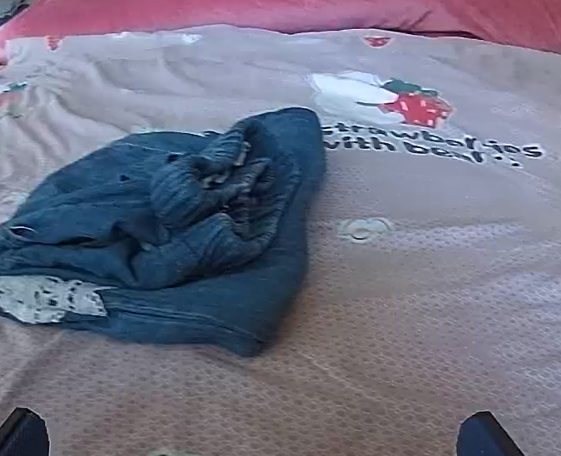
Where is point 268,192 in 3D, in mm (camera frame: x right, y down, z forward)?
(-7, -21, 296)

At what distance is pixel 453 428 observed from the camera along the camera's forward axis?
0.611 feet

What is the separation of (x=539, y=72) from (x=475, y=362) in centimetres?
49.9

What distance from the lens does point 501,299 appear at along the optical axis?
0.793 ft

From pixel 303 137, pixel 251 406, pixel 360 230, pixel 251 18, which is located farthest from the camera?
pixel 251 18

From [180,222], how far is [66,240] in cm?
6.1

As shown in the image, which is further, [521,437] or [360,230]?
[360,230]

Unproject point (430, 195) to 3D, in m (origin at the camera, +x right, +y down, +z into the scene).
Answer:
(0.106, -0.024, 0.349)

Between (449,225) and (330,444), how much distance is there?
0.556ft

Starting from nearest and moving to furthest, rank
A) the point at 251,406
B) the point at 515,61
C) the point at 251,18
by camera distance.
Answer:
1. the point at 251,406
2. the point at 515,61
3. the point at 251,18

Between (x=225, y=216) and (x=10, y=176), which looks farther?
(x=10, y=176)

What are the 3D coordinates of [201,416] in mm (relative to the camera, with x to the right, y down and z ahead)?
(-33, 79, 204)

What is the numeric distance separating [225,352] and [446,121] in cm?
33.7

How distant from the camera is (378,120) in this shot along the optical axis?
47.2cm

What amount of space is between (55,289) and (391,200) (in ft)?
0.732

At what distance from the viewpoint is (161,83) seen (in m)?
0.616

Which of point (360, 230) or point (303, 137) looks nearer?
point (360, 230)

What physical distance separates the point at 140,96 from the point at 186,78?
69mm

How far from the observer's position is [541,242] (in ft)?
0.920

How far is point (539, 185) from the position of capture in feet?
1.148

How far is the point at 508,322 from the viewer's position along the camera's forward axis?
0.750ft

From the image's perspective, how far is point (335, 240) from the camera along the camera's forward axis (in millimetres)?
304

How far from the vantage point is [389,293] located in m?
0.258
